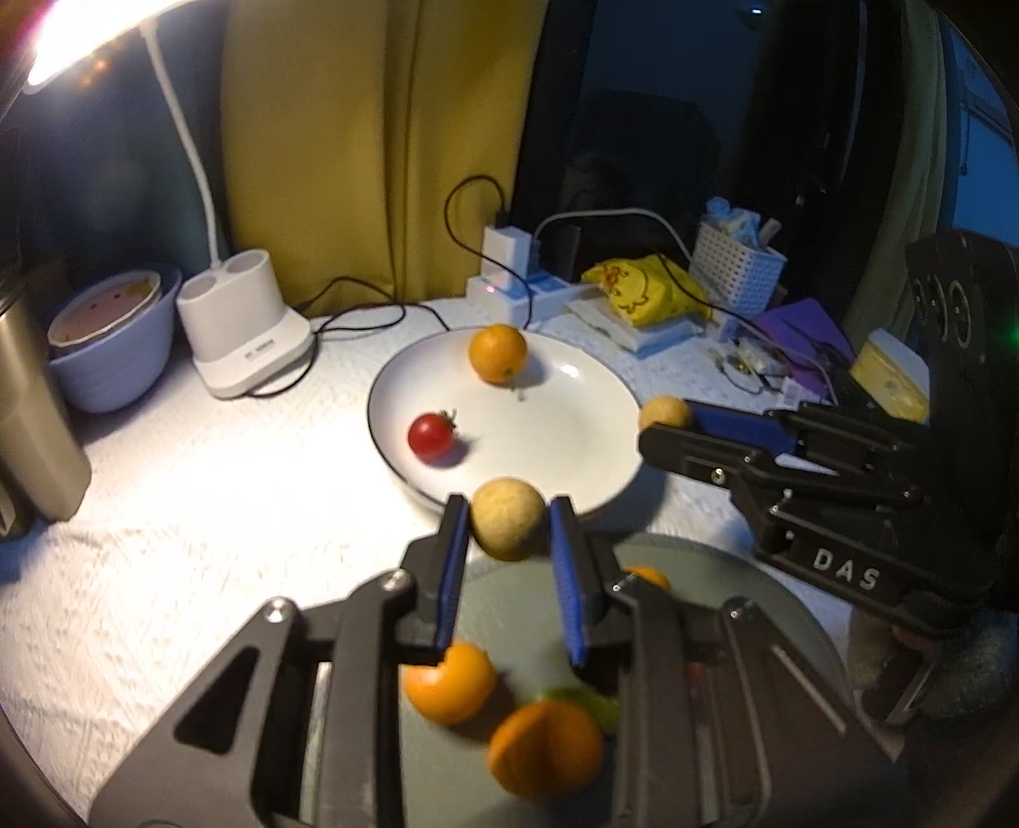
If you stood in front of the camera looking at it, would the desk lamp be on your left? No
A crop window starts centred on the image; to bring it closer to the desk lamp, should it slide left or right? Left
